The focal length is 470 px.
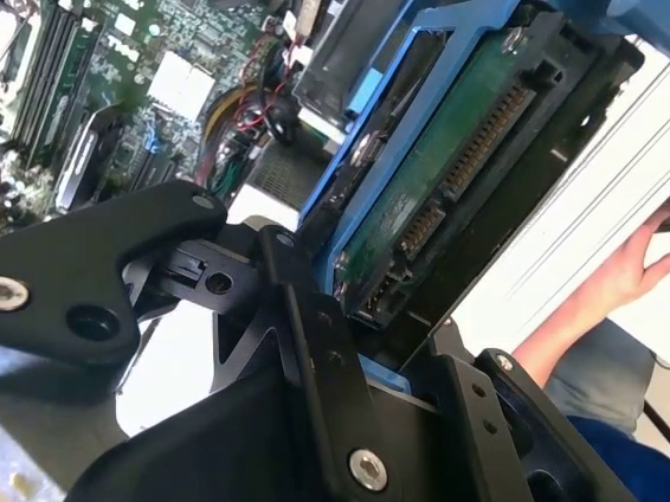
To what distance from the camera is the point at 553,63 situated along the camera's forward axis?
0.323 ft

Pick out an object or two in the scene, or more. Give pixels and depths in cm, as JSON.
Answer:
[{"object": "disk", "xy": [436, 180], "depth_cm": 11.0}]

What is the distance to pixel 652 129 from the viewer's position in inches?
17.85

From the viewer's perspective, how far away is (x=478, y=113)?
0.106 m

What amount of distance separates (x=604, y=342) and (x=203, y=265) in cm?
100.4

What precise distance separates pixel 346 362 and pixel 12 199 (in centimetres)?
48.4

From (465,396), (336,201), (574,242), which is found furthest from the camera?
(574,242)

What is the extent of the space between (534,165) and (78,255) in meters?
0.094

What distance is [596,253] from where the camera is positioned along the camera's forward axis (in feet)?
1.695

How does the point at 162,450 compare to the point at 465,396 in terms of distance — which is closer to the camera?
the point at 162,450

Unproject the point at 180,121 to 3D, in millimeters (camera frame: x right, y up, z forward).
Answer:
(-138, 116, 421)

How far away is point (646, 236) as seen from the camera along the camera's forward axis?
0.535m

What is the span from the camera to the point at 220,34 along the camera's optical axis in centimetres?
39.1

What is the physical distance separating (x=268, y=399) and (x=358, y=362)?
18 millimetres

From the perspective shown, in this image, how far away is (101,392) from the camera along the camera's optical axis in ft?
0.229

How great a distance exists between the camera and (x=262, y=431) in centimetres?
7.4

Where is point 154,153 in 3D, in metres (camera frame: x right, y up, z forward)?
(-0.166, 0.090, 0.432)

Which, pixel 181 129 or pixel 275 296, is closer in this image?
pixel 275 296
